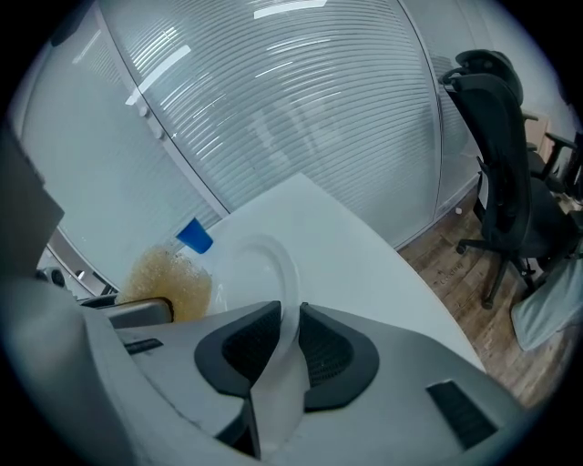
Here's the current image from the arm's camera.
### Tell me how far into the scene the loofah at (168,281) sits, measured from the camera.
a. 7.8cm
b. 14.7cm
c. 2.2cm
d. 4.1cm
a

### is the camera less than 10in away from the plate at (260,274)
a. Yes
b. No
a

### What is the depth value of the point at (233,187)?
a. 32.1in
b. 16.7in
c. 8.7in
b

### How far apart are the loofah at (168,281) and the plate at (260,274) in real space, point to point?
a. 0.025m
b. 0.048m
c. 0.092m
c

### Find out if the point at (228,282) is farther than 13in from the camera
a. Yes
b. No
b

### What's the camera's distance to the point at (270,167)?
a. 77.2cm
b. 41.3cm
b

